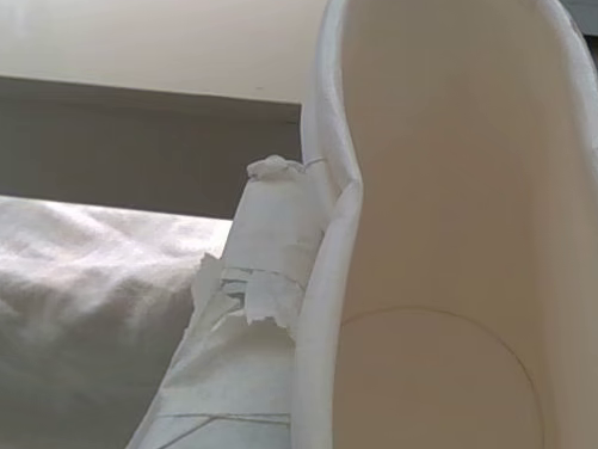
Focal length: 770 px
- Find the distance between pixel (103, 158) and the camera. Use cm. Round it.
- Roughly 52 centimeters.
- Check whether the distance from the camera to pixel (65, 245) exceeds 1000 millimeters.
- No.
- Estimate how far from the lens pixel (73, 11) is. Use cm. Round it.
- Roughly 56 centimeters.
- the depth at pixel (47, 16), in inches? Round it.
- Roughly 22 inches.
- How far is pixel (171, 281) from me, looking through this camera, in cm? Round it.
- Roughly 77 centimeters.
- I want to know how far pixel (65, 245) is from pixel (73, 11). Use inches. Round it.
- Roughly 13 inches.
